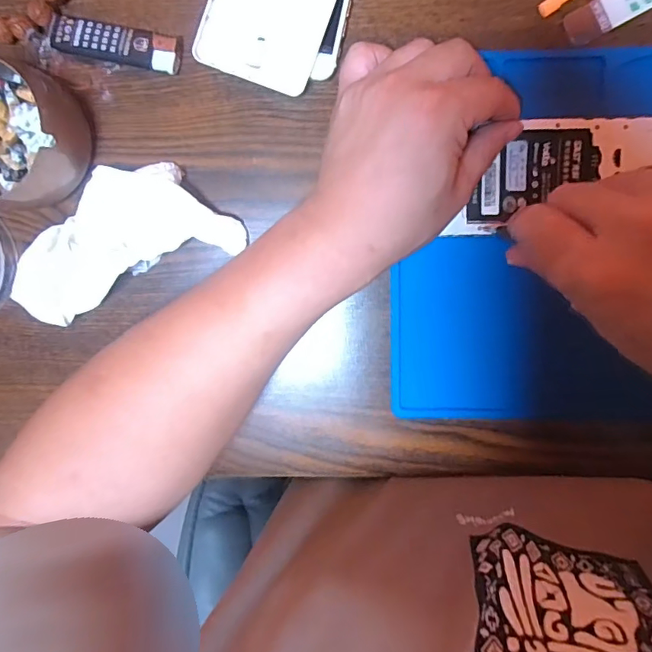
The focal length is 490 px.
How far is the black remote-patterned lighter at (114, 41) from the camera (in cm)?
30.9
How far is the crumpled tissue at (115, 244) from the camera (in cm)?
31.6
